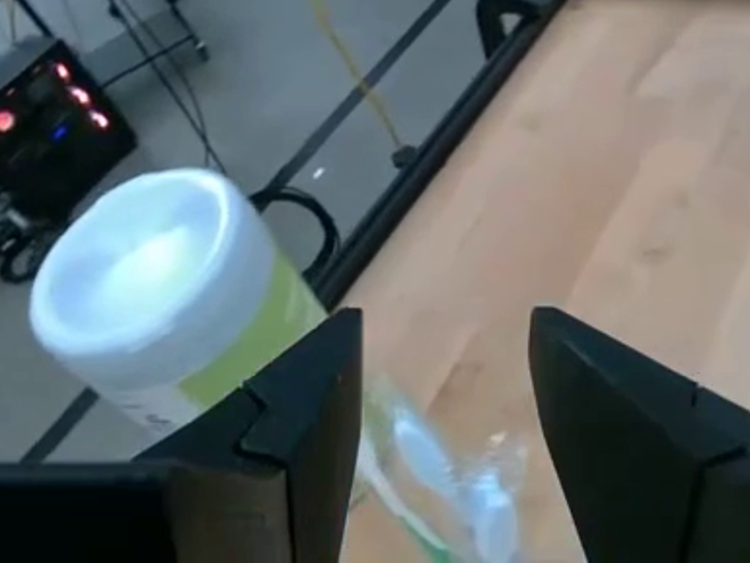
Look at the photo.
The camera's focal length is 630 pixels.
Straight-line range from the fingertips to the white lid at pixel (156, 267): 186 mm.
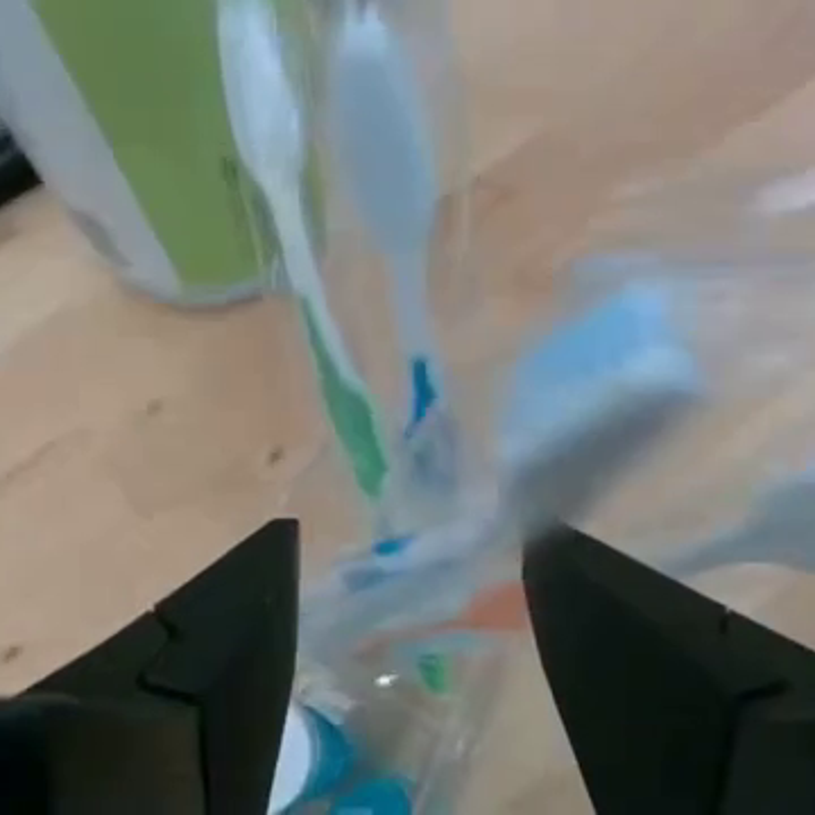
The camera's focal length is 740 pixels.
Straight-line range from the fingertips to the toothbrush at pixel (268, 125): 81 mm.
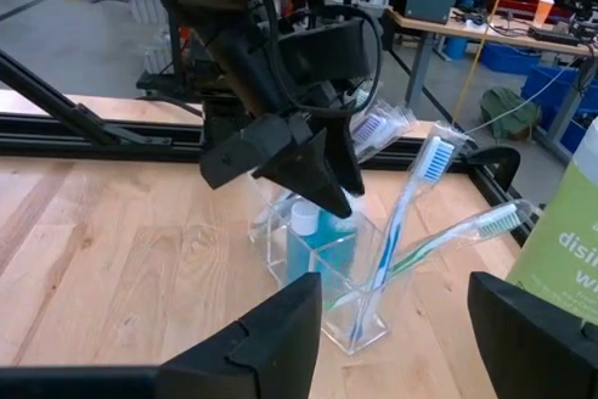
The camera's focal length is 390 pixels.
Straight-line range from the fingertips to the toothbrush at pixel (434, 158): 158 mm.
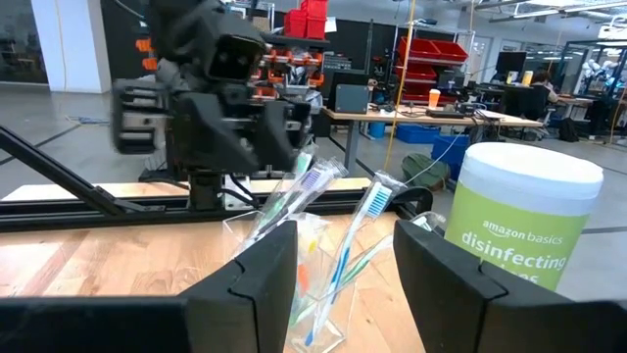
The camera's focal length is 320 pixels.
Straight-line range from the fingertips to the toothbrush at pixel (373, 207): 167 mm.
